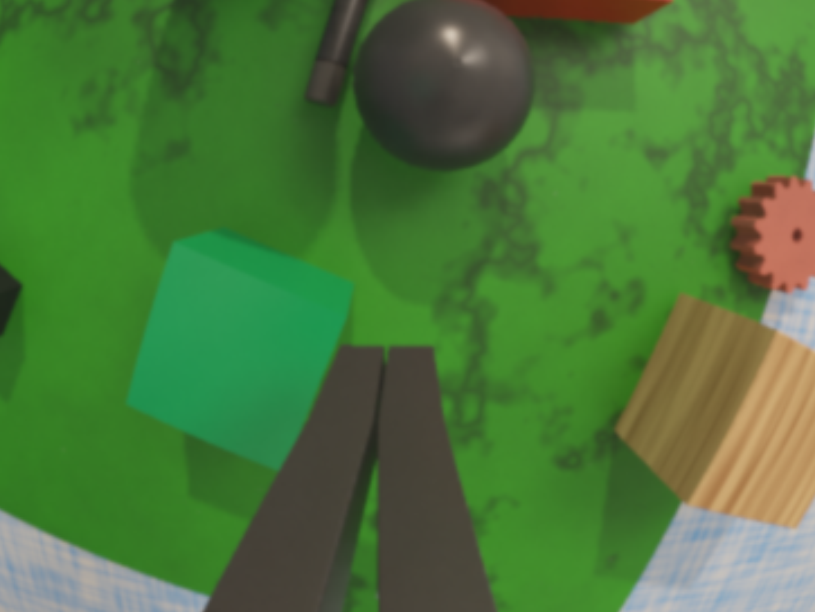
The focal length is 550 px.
- What about the spot at 692,435, within 8 cm of the jaw tips? Reply YES or NO.
- NO
- Project the fingertip-to-ball near 444,82 vector onto the approach axis: how long is it?
- 5.2 cm
- Should the gripper go up or down in the onboard camera view so it's aimed squarely at the ball near 444,82?
- up
- What's the approach-axis offset to the block near 237,343 from the fingertips?
- 2.9 cm
- How far must the fingertips go to be at the cube near 739,415?
- 11.1 cm
- How far should the fingers shift up or down, in the wrist frame, to be in line with the spot at 631,19?
- up 6.2 cm
